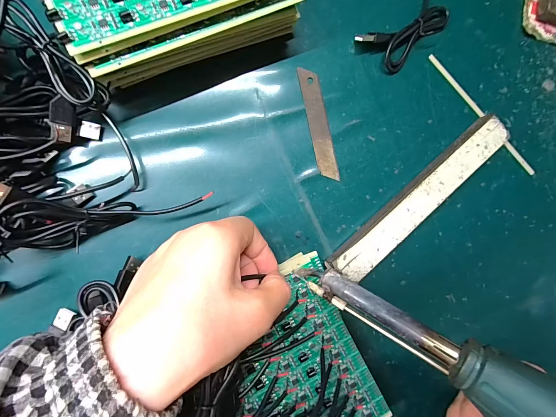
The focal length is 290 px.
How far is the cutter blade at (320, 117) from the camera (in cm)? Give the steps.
Edges: (306, 69), (330, 178)
Actual size ≈ 9.6 cm
Apparent size = √((330 - 306)² + (178 - 69)²) = 112 px
Distance from the camera = focal length × actual size / apparent size = 290 × 9.6 / 112 = 24.9 cm
